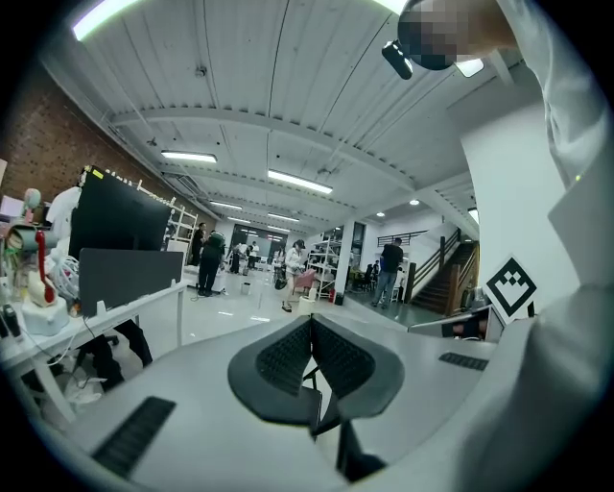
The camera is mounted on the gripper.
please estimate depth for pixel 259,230 ~5.22 m
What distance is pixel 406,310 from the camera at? ~3.07 m
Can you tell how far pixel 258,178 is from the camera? ~3.42 m
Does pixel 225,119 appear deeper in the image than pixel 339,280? no
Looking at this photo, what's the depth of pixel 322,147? ~1.81 m
